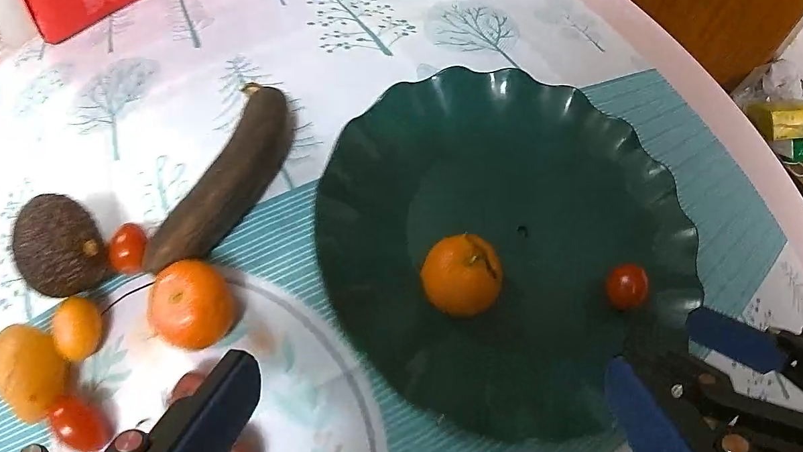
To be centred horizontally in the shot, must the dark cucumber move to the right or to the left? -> Right
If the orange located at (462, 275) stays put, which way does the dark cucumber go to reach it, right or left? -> Right
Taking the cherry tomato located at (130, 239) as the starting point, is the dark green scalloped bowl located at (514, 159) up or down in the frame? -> Up
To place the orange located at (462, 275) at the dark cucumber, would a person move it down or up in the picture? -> Up
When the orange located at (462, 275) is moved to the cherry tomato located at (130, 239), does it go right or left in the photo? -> Left
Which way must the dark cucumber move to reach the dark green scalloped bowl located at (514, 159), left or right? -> Right
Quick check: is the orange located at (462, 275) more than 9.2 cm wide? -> No
